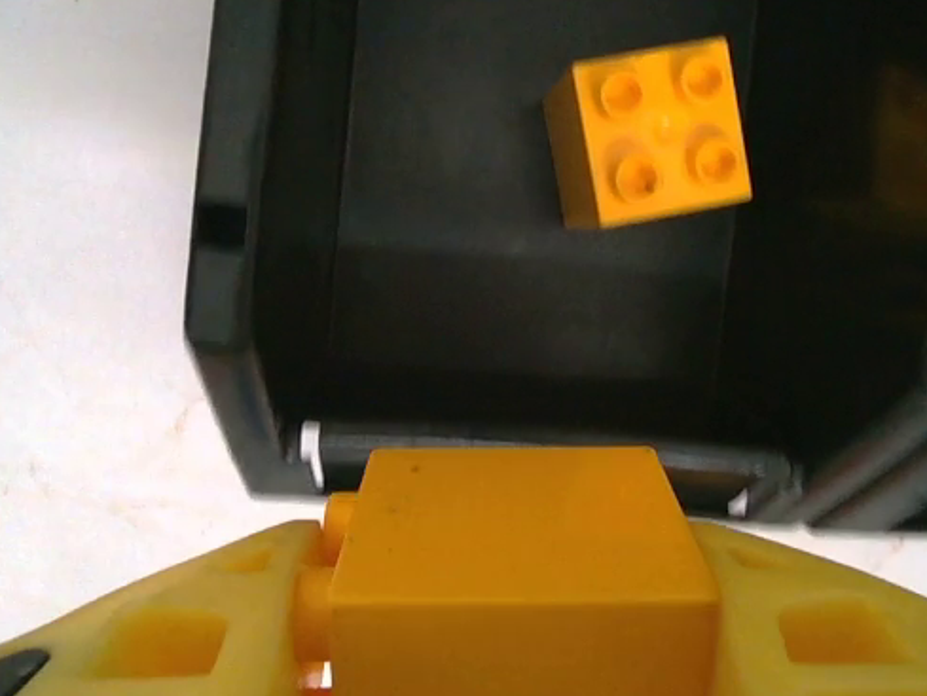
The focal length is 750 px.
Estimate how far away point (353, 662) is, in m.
0.066
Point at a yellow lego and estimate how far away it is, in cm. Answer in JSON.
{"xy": [645, 129], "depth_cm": 14.5}
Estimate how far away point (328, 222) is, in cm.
16.6
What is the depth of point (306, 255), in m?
0.144
